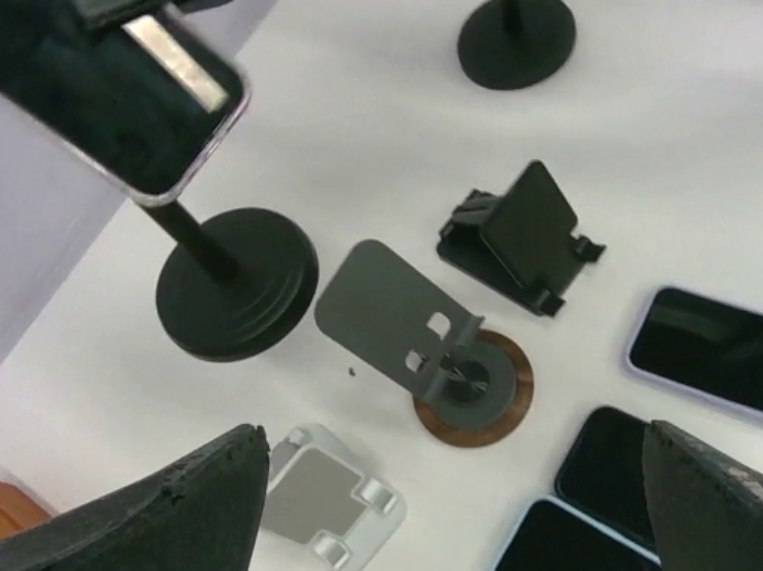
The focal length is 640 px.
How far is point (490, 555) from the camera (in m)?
0.45
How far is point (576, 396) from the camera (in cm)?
47.1
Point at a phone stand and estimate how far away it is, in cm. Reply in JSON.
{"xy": [509, 241], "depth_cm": 44.2}
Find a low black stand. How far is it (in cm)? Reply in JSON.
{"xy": [518, 33], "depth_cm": 59.1}
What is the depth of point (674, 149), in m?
0.53
